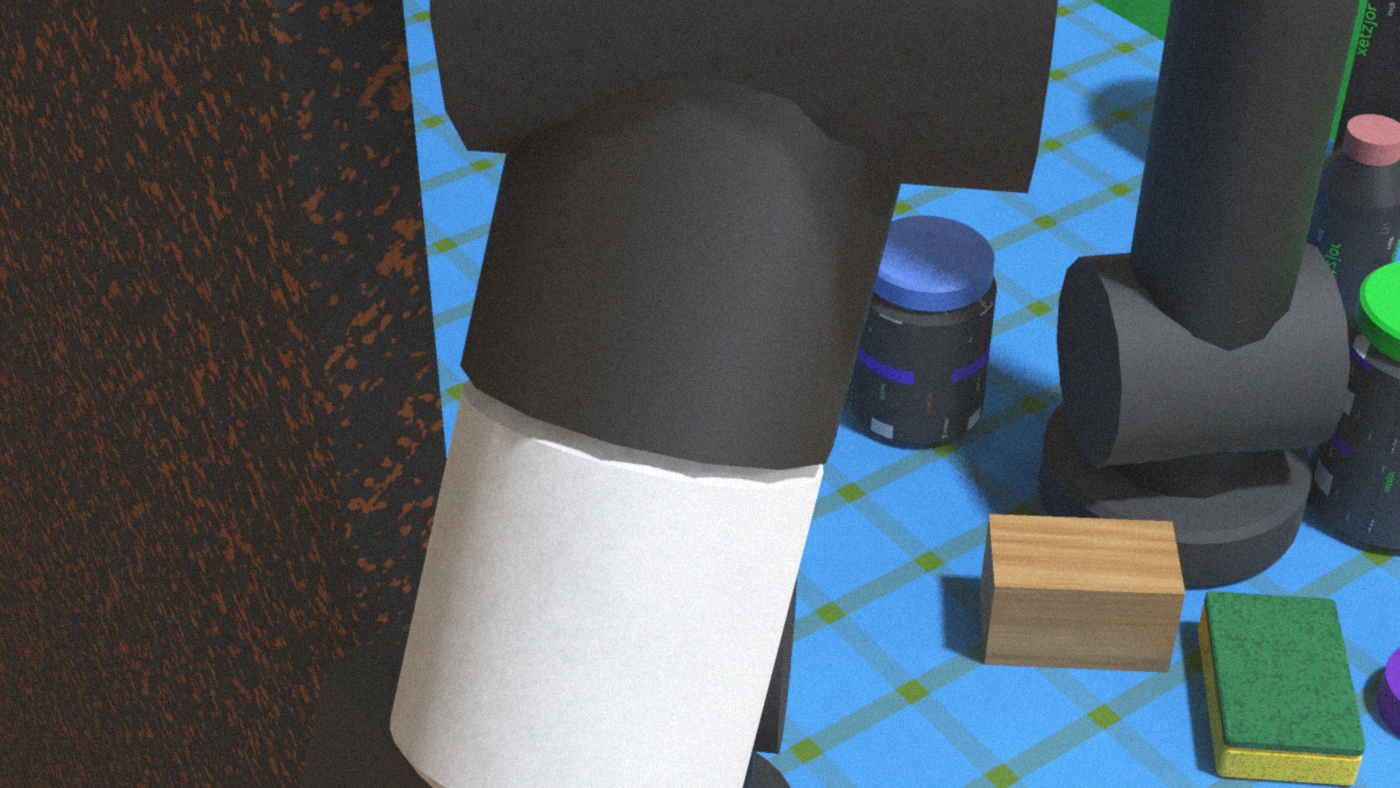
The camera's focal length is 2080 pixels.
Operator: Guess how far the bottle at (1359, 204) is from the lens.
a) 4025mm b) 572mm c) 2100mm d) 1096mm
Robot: d
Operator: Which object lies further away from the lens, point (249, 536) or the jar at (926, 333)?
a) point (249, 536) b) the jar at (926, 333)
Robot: b
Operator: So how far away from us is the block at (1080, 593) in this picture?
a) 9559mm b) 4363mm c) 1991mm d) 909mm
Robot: d
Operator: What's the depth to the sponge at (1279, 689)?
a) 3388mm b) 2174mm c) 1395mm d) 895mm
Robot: d
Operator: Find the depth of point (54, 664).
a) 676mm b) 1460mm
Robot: a
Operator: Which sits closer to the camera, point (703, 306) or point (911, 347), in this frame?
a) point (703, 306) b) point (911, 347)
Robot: a
